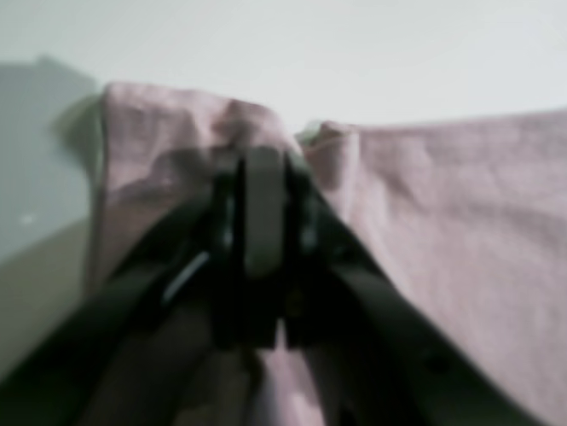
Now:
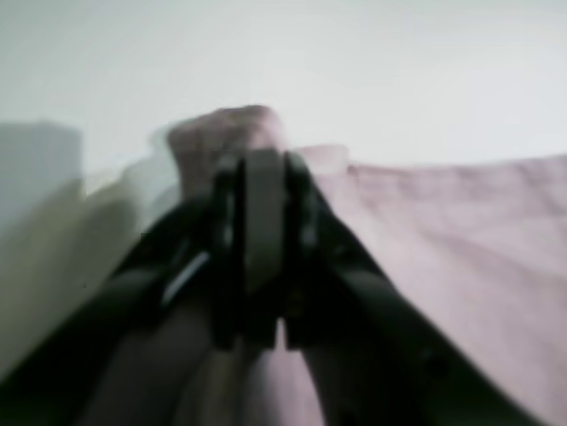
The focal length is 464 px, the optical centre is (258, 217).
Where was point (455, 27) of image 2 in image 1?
out of view
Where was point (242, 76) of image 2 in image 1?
out of view
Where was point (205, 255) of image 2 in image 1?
on the gripper
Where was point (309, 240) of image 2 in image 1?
on the gripper
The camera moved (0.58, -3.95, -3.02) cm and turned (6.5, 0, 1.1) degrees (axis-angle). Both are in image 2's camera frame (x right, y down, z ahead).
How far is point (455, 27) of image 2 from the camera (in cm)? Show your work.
Match in image 1: out of view, so can't triangulate
Depth by eye ≈ 20.9 cm
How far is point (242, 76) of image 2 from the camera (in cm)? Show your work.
Match in image 1: out of view, so can't triangulate
Depth by eye ≈ 19.2 cm
